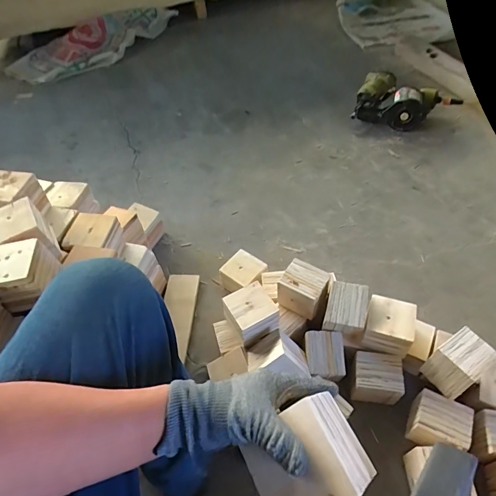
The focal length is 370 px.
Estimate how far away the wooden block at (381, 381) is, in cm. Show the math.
Edges: (351, 384), (404, 384)
Real span across the line of sight ≈ 11.3 cm
Span in pixels = 404 - 351 = 53 px
Depth = focal length × real span / span in pixels = 370 × 11.3 / 53 = 78.9 cm
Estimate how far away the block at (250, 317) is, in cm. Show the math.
Edges: (238, 289), (266, 334)
Real span across the line of sight ≈ 11.7 cm
Span in pixels = √((266 - 238)² + (334 - 289)²) = 53 px
Depth = focal length × real span / span in pixels = 370 × 11.7 / 53 = 81.7 cm
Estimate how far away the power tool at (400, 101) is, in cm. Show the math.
Edges: (365, 78), (462, 104)
Real span across the line of sight ≈ 42.8 cm
Span in pixels = √((462 - 365)² + (104 - 78)²) = 100 px
Depth = focal length × real span / span in pixels = 370 × 42.8 / 100 = 158.4 cm
